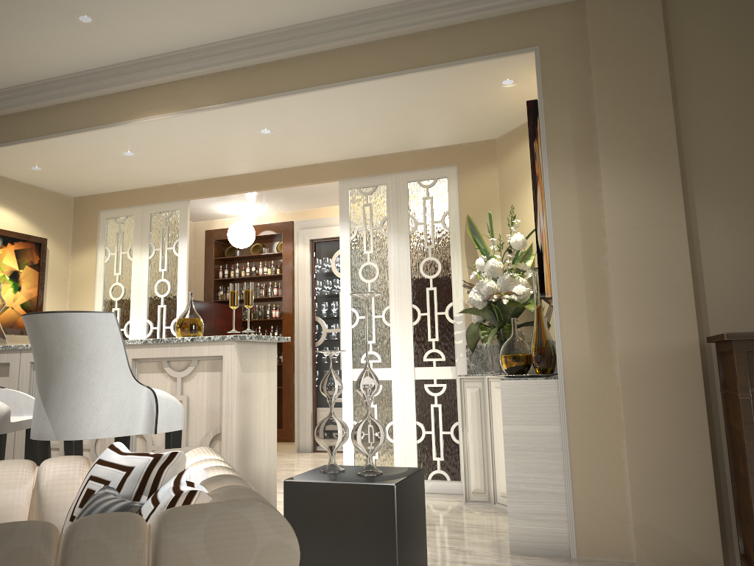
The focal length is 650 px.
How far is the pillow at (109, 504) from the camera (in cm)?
116.8
